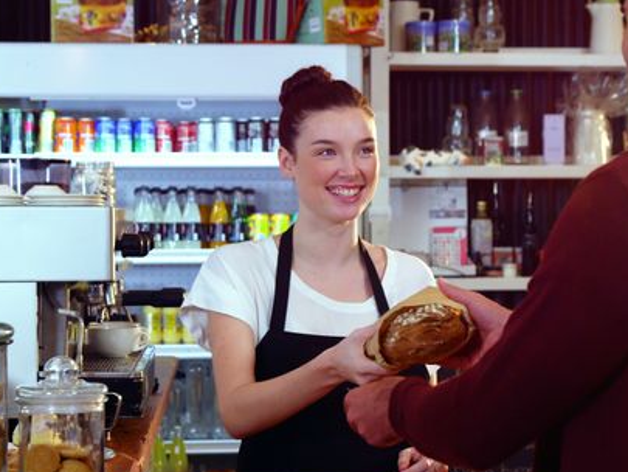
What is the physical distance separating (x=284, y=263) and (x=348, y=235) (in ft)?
0.48

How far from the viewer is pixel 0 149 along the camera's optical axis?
4.98 metres

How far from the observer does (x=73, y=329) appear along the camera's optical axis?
8.65ft

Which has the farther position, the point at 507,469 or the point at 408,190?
the point at 408,190

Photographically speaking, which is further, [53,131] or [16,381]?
[53,131]

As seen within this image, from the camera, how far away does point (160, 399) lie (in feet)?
9.79

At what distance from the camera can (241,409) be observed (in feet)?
7.79

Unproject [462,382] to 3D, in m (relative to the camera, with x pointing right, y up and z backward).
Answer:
(0.16, -0.16, -1.40)

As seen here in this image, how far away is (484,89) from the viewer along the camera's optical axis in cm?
572

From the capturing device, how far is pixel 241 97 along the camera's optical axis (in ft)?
16.3

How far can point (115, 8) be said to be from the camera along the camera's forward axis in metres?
4.95

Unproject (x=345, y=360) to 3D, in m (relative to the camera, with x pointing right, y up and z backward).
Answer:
(0.05, -0.19, -2.01)

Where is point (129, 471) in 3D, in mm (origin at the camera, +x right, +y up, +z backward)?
(-294, -375, -2127)

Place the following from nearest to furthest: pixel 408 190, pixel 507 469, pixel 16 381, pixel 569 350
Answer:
1. pixel 569 350
2. pixel 16 381
3. pixel 507 469
4. pixel 408 190

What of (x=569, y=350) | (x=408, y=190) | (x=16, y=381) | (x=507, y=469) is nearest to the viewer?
(x=569, y=350)

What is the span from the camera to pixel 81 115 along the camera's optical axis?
17.3 ft

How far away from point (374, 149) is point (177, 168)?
2.81 meters

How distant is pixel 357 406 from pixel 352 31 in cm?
343

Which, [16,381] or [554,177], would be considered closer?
[16,381]

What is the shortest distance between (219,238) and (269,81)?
636mm

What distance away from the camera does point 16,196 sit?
2496mm

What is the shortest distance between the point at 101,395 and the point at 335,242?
923 millimetres

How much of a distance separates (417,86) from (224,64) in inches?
44.1
